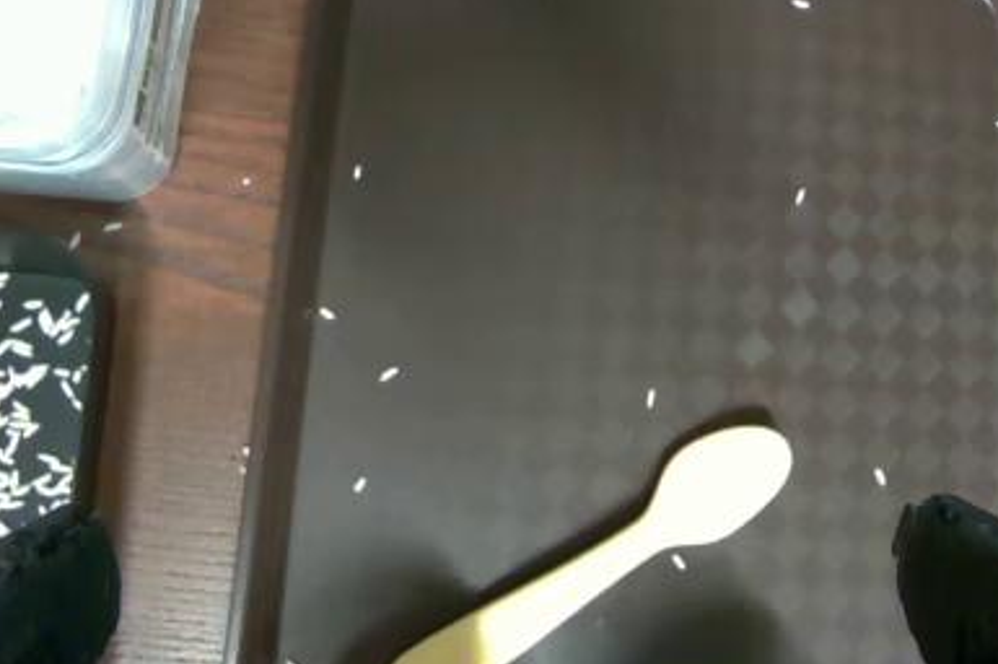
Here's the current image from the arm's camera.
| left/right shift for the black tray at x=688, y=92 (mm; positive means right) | 72 |
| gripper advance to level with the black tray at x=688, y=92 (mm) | 249 |
